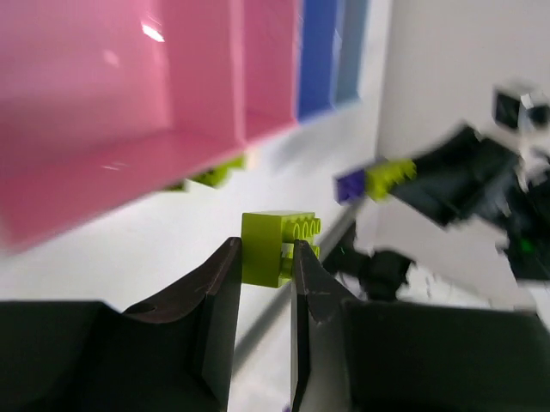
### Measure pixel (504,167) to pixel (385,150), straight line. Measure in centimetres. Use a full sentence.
Measured point to point, pixel (504,167) and pixel (385,150) are 52.0 centimetres apart.

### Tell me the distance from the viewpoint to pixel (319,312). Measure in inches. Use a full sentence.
The range from the camera to pixel (319,312) is 2.8 inches.

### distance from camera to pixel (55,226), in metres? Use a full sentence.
The depth of pixel (55,226) is 0.149 metres.

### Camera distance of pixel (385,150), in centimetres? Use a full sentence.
Pixel (385,150) lies at roughly 84.2 centimetres from the camera.

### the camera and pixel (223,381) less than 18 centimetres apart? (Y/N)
Y

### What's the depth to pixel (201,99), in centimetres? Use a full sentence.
From where the picture was taken, pixel (201,99) is about 24.0 centimetres away.

